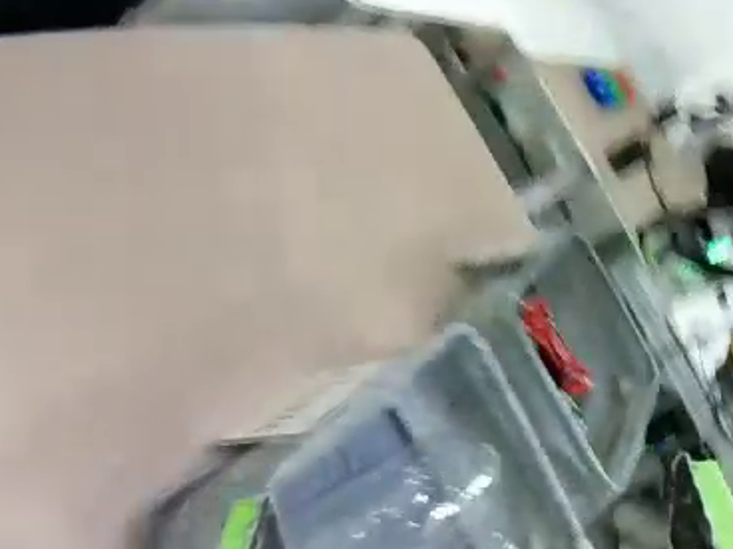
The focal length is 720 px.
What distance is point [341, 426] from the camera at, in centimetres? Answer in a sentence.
The camera sees point [341, 426] at a depth of 37.6 cm.

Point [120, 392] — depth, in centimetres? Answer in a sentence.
Point [120, 392] has a depth from the camera of 41.2 cm.

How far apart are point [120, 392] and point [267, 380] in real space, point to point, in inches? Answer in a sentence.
Between point [120, 392] and point [267, 380], the distance is 4.6 in.

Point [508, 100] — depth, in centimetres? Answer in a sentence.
The z-distance from the camera to point [508, 100] is 301.3 cm.

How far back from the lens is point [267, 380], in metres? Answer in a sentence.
Point [267, 380] lies at roughly 0.499 m from the camera.

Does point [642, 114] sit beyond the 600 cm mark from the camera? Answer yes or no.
No

